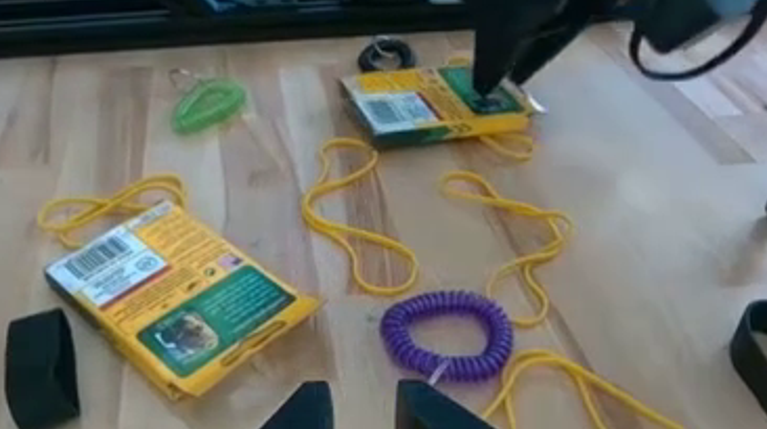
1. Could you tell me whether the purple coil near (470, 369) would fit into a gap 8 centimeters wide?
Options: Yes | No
Yes
